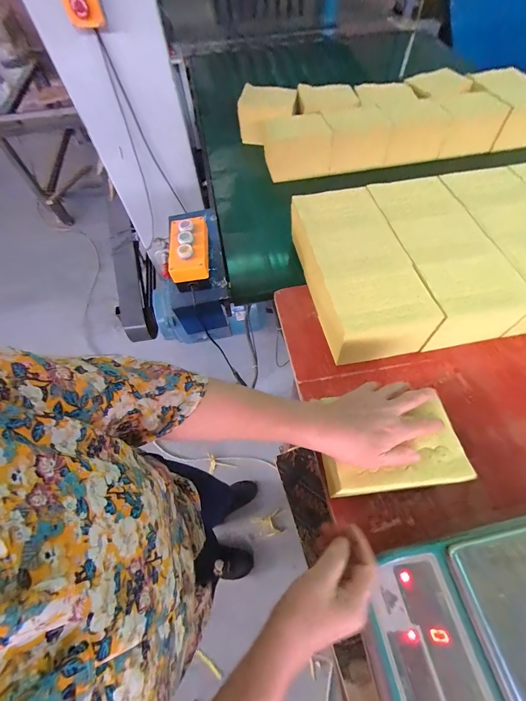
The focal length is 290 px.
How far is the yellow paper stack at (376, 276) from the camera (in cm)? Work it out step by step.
Edges: (337, 190), (395, 356)
Real size ≈ 35.0 cm
Size in pixels = √((395 − 337)² + (356 − 190)²) = 176 px
Distance from the camera = focal length × real size ÷ size in pixels = 290 × 35.0 ÷ 176 = 57.7 cm
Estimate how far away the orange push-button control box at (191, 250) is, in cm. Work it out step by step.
Edges: (187, 218), (188, 282)
Real size ≈ 13.4 cm
Size in pixels = √((188 − 187)² + (282 − 218)²) = 64 px
Distance from the camera = focal length × real size ÷ size in pixels = 290 × 13.4 ÷ 64 = 60.7 cm
